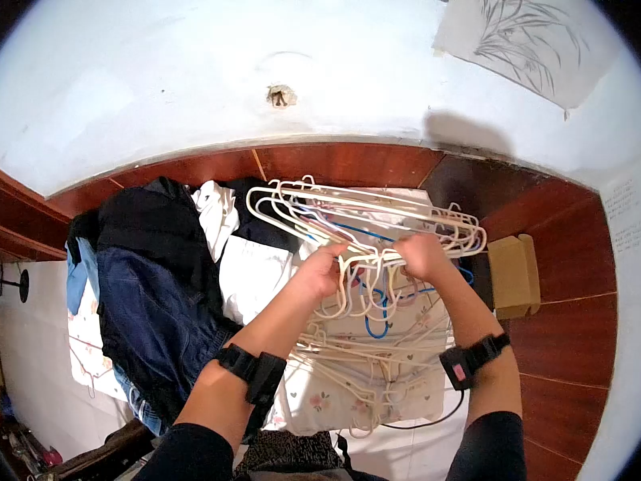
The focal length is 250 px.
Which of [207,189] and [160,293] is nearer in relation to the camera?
[160,293]

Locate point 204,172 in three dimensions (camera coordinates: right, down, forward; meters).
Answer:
(-0.272, -0.164, 0.524)

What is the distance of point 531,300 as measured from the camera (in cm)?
88.0

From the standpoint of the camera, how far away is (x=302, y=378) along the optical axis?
482 mm

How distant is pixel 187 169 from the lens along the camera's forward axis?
512 millimetres

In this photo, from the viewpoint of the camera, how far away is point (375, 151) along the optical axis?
48.0cm

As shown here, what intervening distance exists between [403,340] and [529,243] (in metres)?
1.059

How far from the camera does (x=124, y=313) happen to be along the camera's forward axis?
406 mm

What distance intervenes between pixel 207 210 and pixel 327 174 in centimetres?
29.3

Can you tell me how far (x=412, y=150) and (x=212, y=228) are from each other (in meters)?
0.472

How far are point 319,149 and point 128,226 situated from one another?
49.6 centimetres

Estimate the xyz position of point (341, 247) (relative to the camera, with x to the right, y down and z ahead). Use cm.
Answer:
(3.6, 1.2, 42.9)

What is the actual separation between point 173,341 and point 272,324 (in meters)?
0.254

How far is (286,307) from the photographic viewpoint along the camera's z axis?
0.342m

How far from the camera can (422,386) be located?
1.566ft

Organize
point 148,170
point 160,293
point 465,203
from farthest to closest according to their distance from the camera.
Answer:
point 465,203
point 148,170
point 160,293

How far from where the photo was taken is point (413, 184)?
0.609m

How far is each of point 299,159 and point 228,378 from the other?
1.401 feet

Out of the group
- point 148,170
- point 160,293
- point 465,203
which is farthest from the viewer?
point 465,203

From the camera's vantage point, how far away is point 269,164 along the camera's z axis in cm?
51.2

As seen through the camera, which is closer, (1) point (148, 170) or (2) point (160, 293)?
(2) point (160, 293)

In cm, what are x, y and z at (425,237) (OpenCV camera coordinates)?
(18.9, -0.7, 41.7)
